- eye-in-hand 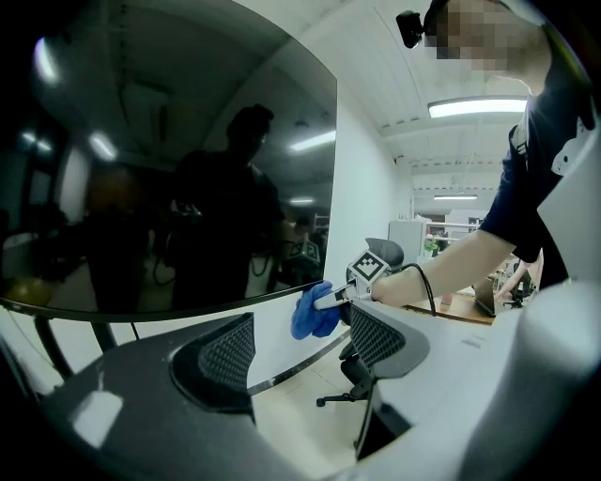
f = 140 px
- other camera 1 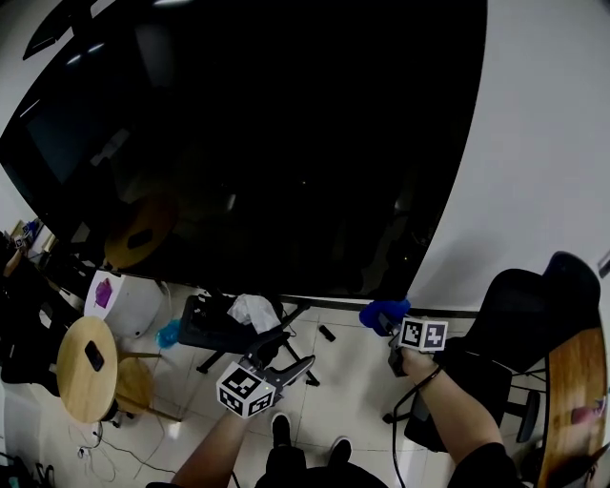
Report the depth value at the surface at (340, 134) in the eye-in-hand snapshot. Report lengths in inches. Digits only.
41.6
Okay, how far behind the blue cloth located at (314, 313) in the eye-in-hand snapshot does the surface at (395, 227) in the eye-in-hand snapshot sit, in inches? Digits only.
65.5
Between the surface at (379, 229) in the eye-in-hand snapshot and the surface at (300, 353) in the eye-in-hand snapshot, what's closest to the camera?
surface at (300, 353) in the eye-in-hand snapshot
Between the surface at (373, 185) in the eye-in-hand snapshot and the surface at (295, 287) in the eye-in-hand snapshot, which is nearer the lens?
surface at (295, 287) in the eye-in-hand snapshot
